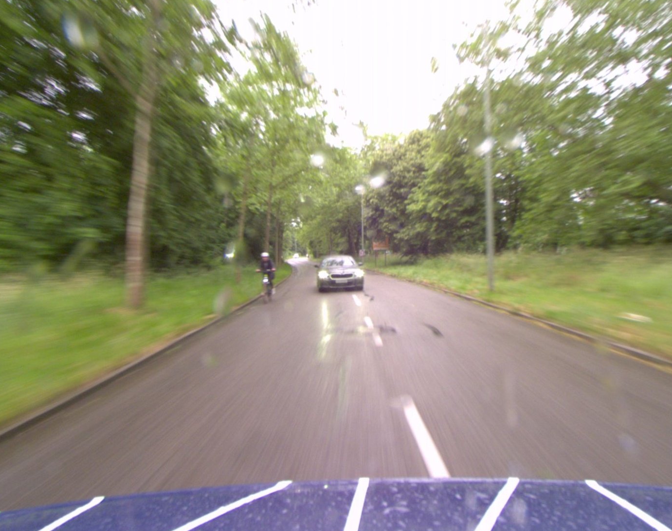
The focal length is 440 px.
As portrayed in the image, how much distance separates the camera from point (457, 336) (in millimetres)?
8650

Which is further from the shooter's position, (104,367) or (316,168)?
(316,168)

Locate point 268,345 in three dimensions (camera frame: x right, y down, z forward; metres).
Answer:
(-1.25, 1.51, 8.57)

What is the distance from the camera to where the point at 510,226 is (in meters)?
31.6

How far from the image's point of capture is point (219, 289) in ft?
60.5

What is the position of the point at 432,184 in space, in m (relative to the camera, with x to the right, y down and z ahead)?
(7.44, -6.15, 33.12)

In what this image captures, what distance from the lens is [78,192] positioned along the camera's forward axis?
45.8 feet

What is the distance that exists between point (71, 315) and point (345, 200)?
45.6m

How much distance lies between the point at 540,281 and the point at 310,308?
824cm

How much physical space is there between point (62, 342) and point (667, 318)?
11.1 m

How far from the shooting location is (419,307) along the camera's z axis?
13.2m

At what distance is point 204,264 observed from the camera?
30385 millimetres

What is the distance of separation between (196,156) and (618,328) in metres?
19.8

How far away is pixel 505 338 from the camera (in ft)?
27.4

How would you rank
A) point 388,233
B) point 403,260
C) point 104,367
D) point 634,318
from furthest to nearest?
point 403,260, point 388,233, point 634,318, point 104,367

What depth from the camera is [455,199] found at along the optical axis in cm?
3019

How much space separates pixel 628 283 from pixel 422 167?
26117mm

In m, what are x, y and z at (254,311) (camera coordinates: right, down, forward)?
(-2.47, 1.43, 14.12)

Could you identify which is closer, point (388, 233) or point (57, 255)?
point (57, 255)

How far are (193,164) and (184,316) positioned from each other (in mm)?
16466

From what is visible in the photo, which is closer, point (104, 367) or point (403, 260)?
point (104, 367)

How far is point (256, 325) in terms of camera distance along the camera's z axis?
36.2 feet

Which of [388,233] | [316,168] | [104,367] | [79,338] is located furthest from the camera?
[388,233]
